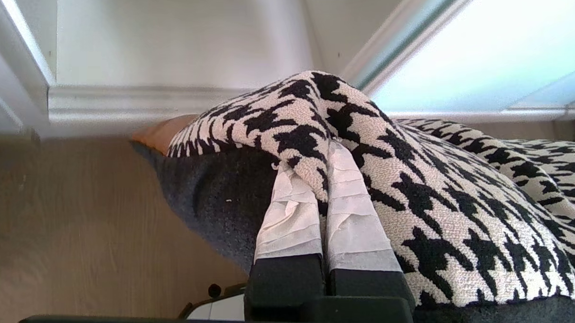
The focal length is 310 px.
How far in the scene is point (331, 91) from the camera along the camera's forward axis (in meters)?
0.14

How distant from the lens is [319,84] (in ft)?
0.48

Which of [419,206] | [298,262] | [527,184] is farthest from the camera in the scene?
[527,184]

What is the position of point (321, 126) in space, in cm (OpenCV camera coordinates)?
(1.3, -1.4, 12.3)

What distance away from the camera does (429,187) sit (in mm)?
118

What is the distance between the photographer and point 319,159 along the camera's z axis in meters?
0.11

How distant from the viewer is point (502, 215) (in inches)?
5.28

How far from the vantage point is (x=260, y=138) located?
0.404ft

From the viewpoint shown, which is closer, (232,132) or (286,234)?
(286,234)

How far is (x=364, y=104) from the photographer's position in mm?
136

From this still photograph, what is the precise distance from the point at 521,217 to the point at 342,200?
10.3 cm

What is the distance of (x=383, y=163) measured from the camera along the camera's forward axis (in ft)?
0.39

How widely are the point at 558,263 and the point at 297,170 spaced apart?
0.405ft

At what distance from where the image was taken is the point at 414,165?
122 mm

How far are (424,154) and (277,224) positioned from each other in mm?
82

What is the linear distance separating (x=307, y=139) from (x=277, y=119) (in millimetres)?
19

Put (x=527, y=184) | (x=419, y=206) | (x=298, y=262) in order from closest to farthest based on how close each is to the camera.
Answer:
(x=298, y=262), (x=419, y=206), (x=527, y=184)

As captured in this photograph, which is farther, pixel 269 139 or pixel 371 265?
pixel 269 139

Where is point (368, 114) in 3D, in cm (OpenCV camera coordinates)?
(3.4, -2.0, 13.2)

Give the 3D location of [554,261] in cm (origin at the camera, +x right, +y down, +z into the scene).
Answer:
(11.4, 4.3, 13.1)

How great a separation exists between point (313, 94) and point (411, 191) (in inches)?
2.30
